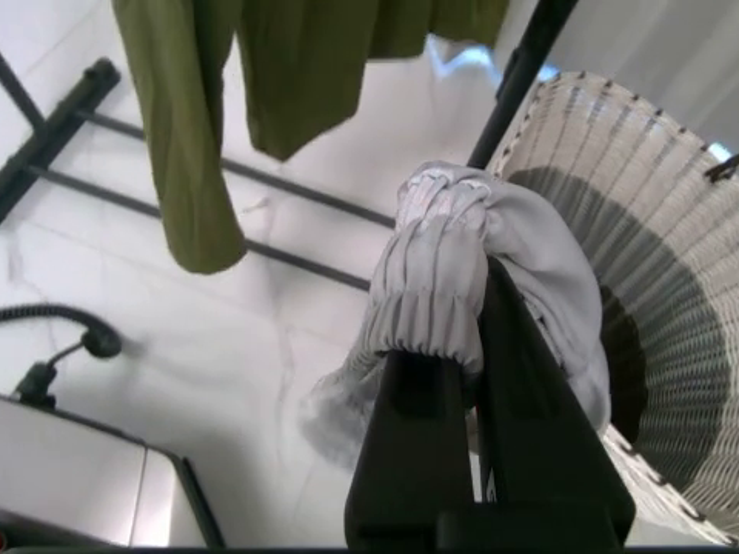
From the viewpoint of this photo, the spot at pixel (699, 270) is 0.611 m away.
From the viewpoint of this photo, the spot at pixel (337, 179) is 1.020 m away.
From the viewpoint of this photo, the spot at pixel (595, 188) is 0.690 m away.
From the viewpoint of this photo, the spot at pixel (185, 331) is 0.853 m away.
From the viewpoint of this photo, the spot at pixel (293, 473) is 0.779 m away.
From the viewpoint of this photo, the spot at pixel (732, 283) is 0.569 m away.
